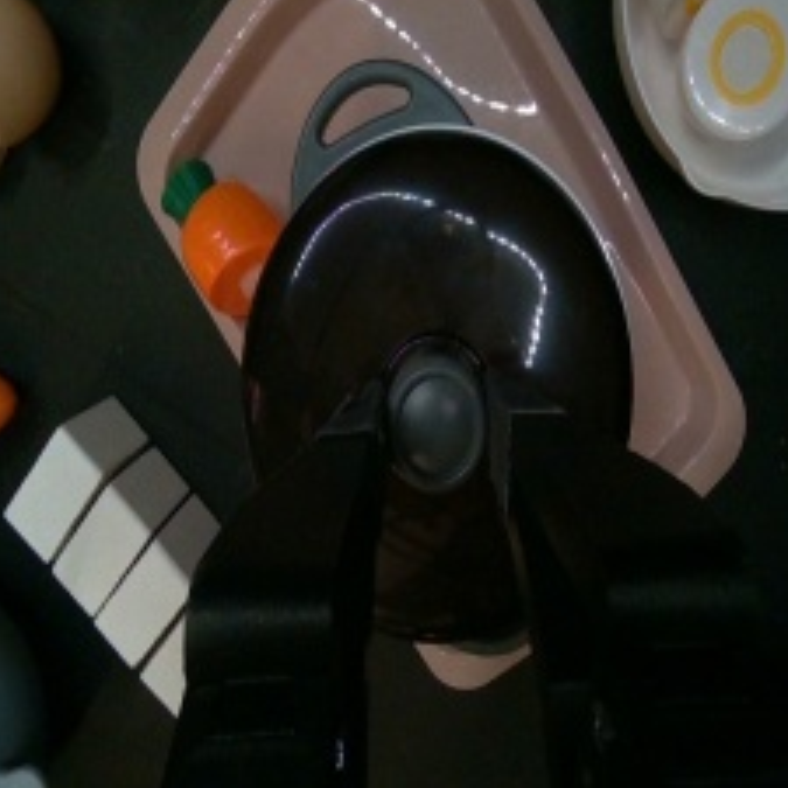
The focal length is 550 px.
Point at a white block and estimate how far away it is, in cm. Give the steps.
Location: (85, 453)
Edge pixels: (44, 450), (96, 492)
Size in the image = √((96 - 44)² + (492 - 450)²) = 67 px
Actual size ≈ 2.4 cm
Depth = focal length · actual size / size in the image = 550 · 2.4 / 67 = 19.7 cm
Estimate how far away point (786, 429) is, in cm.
22.2
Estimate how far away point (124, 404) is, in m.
0.245
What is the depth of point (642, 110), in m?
0.193
